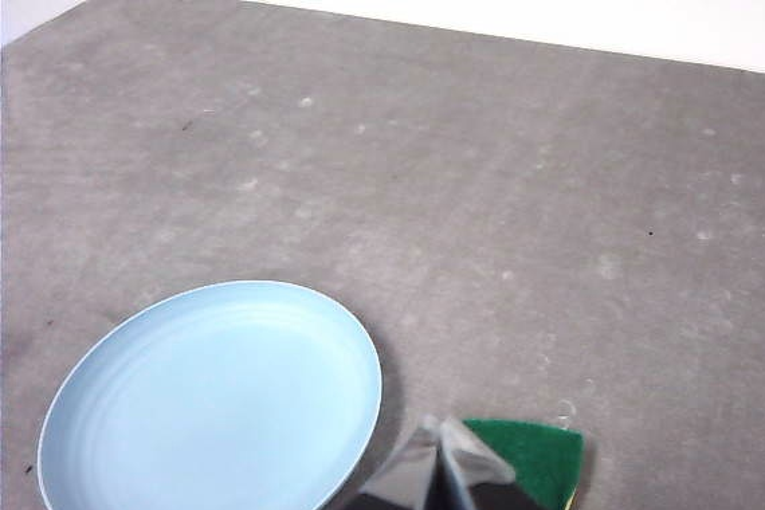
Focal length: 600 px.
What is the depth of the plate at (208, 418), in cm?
34.0
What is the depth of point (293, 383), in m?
0.386
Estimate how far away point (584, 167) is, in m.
0.529
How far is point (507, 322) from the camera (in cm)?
42.0
